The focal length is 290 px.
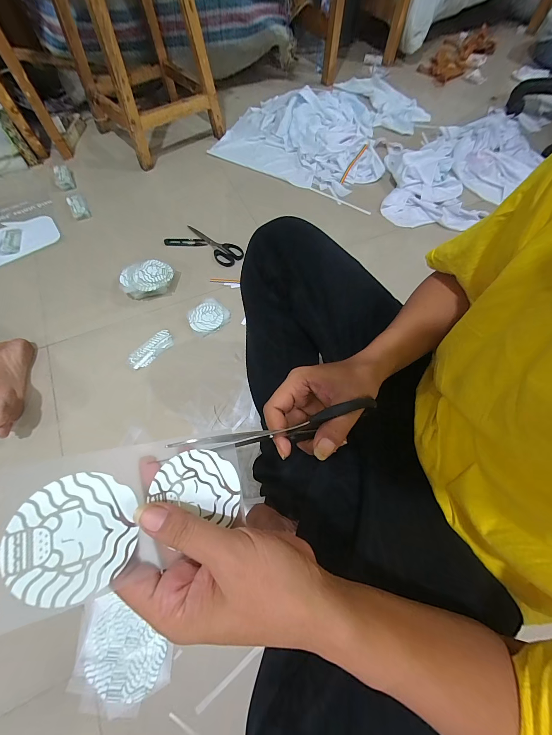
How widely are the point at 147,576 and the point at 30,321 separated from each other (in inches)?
29.11

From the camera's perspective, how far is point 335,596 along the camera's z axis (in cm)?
19.2

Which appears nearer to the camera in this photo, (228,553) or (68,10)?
(228,553)

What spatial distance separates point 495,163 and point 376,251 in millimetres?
550

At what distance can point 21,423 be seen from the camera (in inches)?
22.58

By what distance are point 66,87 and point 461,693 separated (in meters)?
1.644

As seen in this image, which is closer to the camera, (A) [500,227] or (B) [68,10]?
(A) [500,227]

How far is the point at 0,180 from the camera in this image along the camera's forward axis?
836 mm

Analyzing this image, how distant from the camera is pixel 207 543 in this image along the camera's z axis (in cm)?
18.1

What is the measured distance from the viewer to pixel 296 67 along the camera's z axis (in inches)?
43.94

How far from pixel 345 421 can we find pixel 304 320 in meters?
0.203

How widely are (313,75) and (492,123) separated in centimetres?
71.9

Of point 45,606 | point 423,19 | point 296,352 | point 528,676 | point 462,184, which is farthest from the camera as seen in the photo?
point 423,19

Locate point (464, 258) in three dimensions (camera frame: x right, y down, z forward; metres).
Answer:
(0.221, -0.128, 0.339)

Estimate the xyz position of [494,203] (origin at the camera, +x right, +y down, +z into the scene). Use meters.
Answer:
(0.678, -0.511, 0.897)

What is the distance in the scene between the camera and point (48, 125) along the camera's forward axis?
0.845 metres

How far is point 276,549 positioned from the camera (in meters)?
0.187

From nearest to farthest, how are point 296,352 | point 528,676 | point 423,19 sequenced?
point 528,676, point 296,352, point 423,19

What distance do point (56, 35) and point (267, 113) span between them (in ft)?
2.041

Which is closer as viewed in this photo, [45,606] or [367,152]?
[45,606]

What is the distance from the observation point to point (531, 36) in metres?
1.347

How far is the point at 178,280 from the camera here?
0.733 m

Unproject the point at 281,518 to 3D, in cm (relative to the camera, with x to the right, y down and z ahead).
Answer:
(0.9, 23.5, 44.9)
